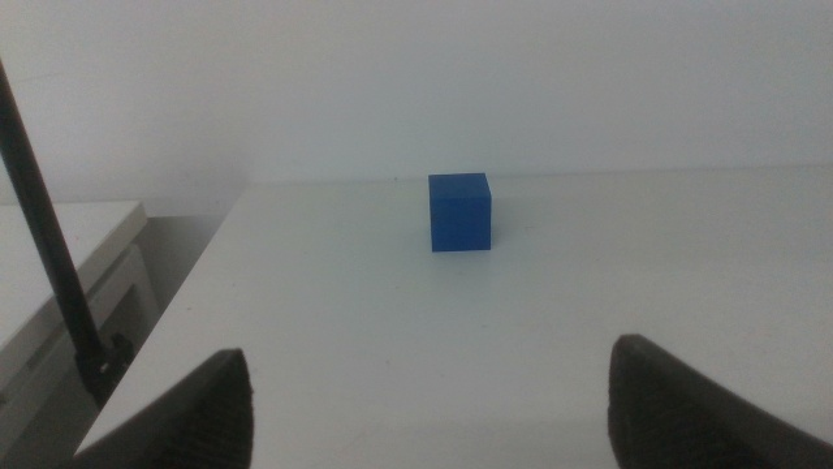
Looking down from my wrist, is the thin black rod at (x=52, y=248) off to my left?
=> yep
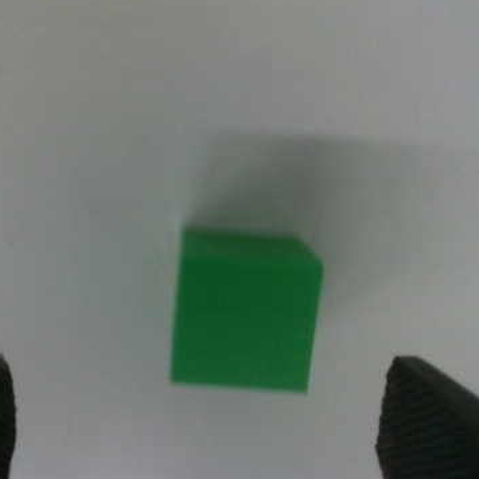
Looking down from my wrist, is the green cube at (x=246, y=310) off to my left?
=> nope
